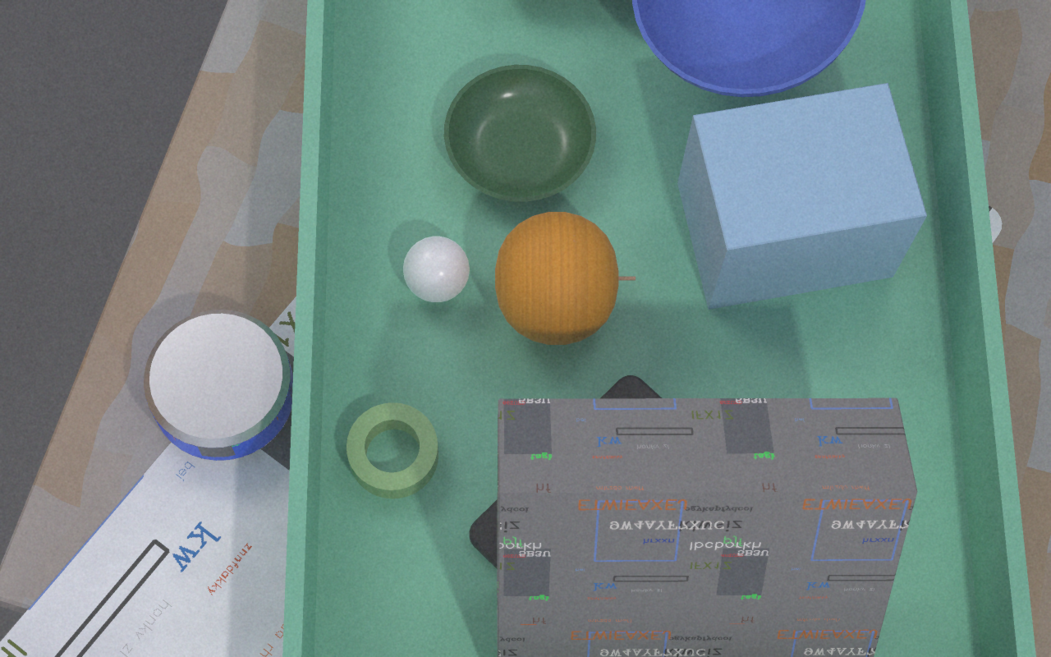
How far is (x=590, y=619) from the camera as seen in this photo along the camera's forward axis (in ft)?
3.190

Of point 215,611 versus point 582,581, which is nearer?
point 582,581

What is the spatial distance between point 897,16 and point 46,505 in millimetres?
618

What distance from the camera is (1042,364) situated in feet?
3.649

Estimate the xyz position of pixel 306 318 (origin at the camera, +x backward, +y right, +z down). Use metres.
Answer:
(-1.033, -0.123, -0.006)

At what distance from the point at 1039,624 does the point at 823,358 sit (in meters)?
0.198

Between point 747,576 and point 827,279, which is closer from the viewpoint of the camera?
point 747,576

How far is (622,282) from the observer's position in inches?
44.16

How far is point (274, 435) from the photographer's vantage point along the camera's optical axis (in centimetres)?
107.9

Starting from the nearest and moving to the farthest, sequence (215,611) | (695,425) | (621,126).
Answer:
(695,425), (215,611), (621,126)

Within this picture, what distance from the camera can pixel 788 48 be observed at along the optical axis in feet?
3.673

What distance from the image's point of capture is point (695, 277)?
1124mm

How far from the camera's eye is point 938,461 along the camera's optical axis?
1.086 meters

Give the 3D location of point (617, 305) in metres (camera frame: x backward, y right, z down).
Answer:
(-1.116, 0.056, -0.014)

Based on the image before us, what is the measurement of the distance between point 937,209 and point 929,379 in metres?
0.112

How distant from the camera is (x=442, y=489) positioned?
1074 millimetres

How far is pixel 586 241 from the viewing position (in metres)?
1.050

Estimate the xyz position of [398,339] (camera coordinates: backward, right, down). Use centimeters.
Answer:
(-110.6, -7.7, 0.7)

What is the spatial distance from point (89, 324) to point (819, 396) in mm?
1224

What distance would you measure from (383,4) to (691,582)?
452 mm

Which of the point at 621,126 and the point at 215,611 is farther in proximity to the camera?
the point at 621,126

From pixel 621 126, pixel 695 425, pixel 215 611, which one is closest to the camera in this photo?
pixel 695 425

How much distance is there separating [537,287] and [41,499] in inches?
12.45
